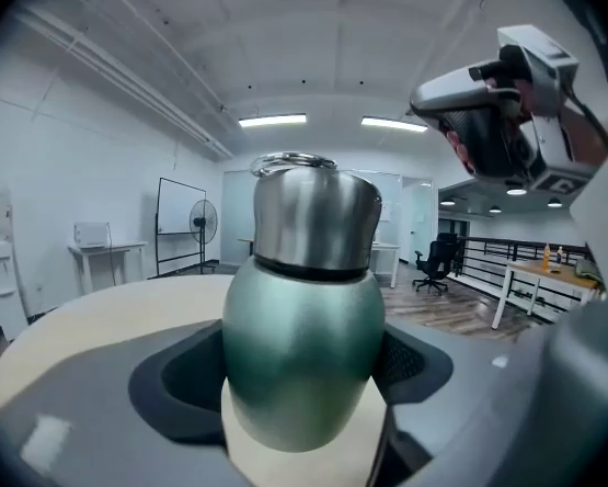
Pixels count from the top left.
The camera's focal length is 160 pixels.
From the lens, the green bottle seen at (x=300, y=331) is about nine centimetres away.
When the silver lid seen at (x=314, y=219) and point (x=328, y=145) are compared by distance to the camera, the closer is the silver lid seen at (x=314, y=219).
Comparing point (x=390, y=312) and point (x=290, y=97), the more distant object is point (x=290, y=97).
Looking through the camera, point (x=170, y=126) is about two hundred three centimetres away.
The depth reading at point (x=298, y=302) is nine centimetres.
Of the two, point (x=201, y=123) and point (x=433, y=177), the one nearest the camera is point (x=201, y=123).
